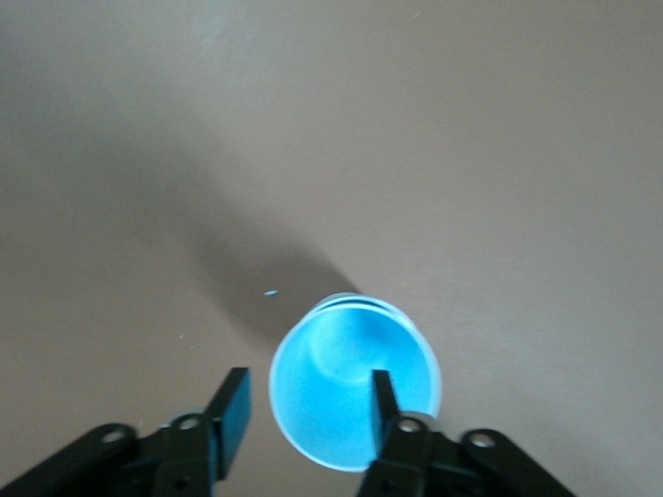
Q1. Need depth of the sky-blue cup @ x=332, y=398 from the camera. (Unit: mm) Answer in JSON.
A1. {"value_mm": 271}

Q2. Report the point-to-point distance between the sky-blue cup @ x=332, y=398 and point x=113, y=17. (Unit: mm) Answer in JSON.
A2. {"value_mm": 310}

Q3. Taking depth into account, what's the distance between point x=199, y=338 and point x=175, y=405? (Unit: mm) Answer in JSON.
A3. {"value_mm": 54}

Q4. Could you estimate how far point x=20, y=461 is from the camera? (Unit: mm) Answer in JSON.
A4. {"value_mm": 294}

